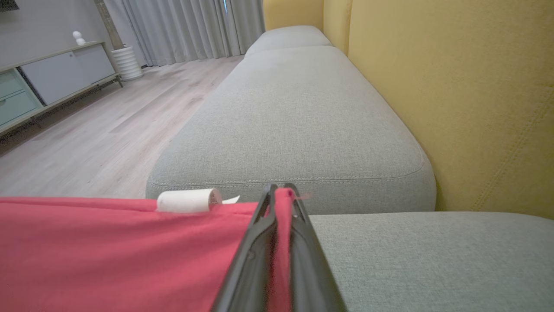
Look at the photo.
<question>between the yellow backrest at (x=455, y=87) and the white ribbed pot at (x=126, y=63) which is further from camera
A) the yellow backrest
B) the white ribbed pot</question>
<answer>B) the white ribbed pot</answer>
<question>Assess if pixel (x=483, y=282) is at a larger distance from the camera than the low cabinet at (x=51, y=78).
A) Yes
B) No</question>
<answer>B) No</answer>
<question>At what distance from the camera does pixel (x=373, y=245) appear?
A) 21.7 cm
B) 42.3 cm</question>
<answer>A) 21.7 cm</answer>
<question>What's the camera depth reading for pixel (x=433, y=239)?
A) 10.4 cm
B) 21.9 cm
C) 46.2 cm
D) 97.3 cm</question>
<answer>B) 21.9 cm</answer>
